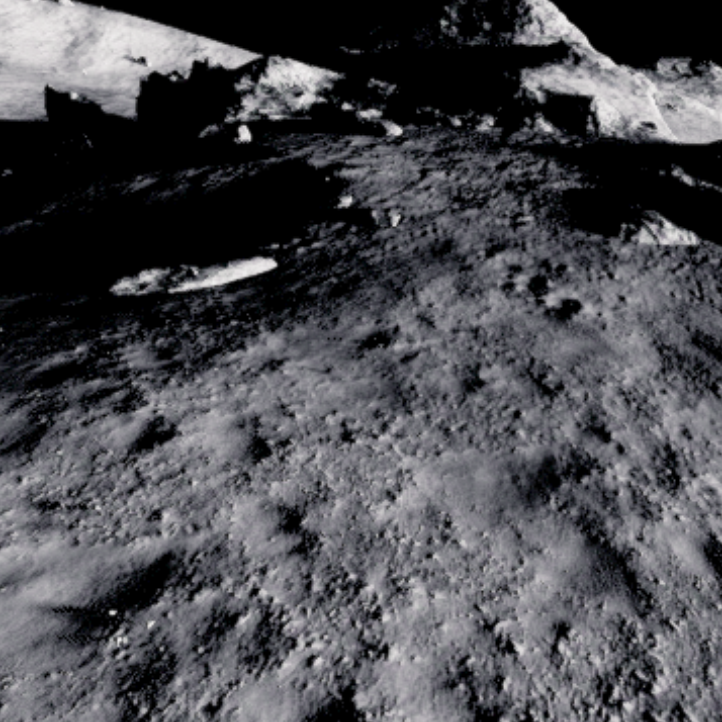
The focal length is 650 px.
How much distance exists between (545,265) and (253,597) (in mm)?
11464

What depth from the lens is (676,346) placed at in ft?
36.0

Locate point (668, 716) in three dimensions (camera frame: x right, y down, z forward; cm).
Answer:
(214, 248, 392)

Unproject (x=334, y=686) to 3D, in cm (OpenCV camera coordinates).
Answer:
(-18, 219, 412)

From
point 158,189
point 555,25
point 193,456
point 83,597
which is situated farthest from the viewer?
point 555,25

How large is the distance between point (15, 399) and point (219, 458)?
247 centimetres

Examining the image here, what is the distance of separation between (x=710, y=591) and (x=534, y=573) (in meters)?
1.63

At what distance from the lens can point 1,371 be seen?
847 centimetres

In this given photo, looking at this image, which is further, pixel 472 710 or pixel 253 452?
pixel 253 452

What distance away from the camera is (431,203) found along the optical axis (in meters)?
18.4

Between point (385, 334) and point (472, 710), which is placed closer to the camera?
point (472, 710)

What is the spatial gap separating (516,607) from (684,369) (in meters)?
6.83

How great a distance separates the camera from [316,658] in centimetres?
435

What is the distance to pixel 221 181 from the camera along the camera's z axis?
21073 millimetres

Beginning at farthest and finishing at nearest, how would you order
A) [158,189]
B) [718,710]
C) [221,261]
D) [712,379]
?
[158,189]
[221,261]
[712,379]
[718,710]

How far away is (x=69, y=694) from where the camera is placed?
4.04 meters

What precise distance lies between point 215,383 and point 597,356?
5853 mm

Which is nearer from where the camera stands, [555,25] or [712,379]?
[712,379]

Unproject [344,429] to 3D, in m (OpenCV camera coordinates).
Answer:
(-0.16, 0.83, 7.62)

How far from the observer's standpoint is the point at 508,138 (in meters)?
27.3

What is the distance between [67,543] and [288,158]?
62.6ft

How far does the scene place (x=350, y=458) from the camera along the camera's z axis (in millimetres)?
7013

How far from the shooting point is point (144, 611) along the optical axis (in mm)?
4733
